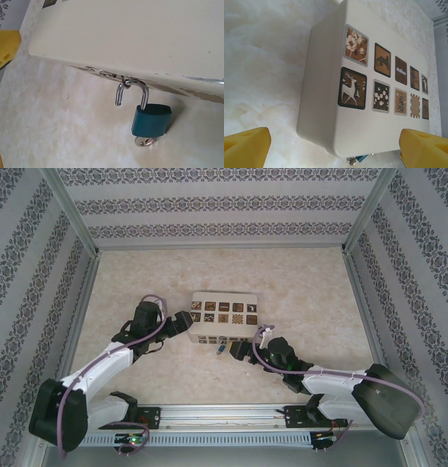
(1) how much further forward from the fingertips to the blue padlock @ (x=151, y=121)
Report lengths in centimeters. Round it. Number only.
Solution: 7
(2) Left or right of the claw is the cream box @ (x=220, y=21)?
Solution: right
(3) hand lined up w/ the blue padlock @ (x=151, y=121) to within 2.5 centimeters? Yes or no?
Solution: no
